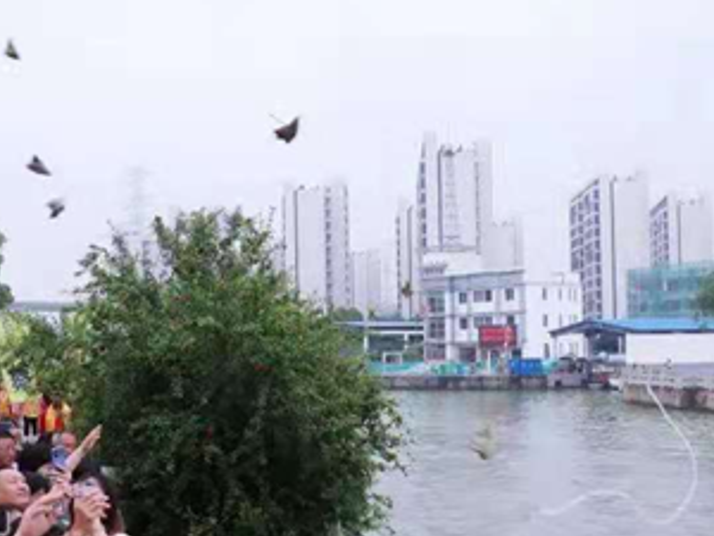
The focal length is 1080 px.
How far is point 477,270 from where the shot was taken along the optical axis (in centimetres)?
7945

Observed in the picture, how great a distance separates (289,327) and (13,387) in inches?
294

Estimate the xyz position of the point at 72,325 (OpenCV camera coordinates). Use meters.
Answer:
(-2.08, 0.42, 7.84)

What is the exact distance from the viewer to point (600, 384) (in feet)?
199

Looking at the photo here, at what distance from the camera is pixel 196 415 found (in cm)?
623

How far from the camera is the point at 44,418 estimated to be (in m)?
11.1

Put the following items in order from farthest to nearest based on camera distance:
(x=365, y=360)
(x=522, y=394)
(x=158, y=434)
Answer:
(x=522, y=394) → (x=365, y=360) → (x=158, y=434)

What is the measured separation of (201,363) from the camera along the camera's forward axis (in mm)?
6356

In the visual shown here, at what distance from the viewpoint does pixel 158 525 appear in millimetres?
6214

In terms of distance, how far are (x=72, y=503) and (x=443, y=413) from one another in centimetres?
4307

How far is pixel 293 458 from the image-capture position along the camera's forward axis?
20.7 feet

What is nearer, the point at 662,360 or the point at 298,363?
the point at 298,363

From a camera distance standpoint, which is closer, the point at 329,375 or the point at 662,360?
the point at 329,375

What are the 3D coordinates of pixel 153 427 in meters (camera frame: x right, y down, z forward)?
(-1.20, 0.94, 6.28)

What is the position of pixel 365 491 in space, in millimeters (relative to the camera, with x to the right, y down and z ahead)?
(51, 1393, 6652)

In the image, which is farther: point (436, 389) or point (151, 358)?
point (436, 389)

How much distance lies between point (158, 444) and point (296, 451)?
81 centimetres

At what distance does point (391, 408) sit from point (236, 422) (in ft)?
3.91

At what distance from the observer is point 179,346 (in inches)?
247

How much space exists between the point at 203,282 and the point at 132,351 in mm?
688

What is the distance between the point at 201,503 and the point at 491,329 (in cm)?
6678

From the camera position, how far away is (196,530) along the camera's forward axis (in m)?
5.88

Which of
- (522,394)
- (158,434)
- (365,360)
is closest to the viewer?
(158,434)
